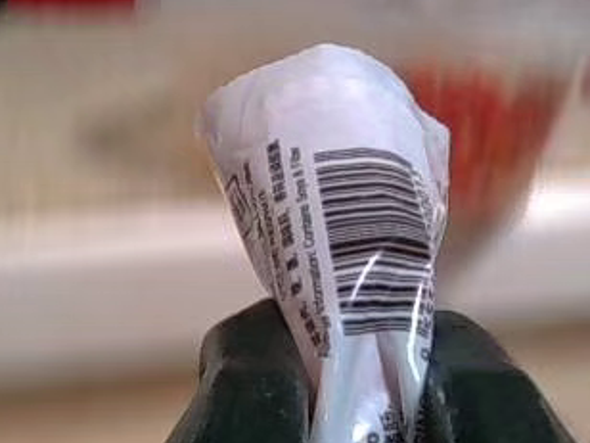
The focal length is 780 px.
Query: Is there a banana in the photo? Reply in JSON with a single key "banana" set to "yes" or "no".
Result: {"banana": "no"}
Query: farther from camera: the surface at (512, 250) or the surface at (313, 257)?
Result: the surface at (512, 250)
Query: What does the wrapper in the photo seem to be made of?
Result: Thin, shiny plastic film
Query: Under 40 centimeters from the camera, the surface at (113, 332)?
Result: yep
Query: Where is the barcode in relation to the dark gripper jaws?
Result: The barcode is above the dark gripper jaws, on the packet between them.
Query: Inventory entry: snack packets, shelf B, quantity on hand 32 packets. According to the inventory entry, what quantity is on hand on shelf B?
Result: The quantity on hand on shelf B is 32 packets.
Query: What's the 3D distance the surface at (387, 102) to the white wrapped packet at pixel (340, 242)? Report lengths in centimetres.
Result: 2.1 centimeters
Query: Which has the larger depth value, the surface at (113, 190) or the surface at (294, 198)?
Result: the surface at (113, 190)
